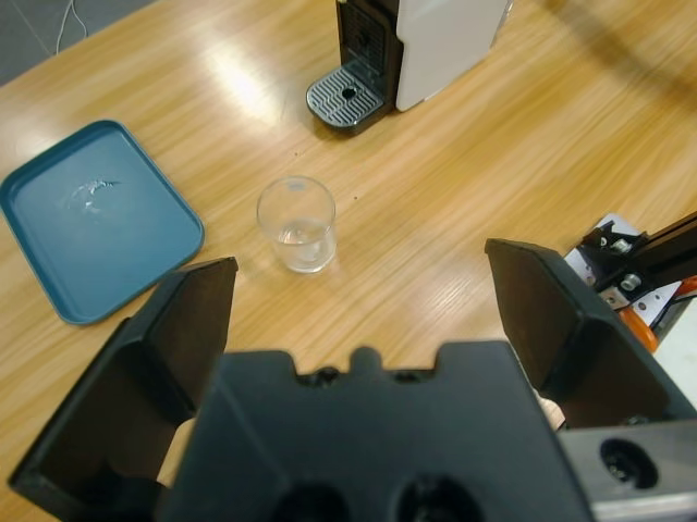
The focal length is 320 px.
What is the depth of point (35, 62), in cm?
141.3
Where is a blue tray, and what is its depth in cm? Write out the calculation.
Location: (98, 220)
Edges: (30, 263), (162, 175)
Size in the image = sqrt((162 - 30)^2 + (263 - 175)^2) = 159 px
Real size ≈ 17.2 cm
Depth = focal length * real size / size in the image = 320 * 17.2 / 159 = 34.6 cm
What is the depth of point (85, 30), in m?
1.469
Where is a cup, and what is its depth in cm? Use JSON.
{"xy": [296, 209], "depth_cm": 35.2}
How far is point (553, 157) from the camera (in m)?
0.420
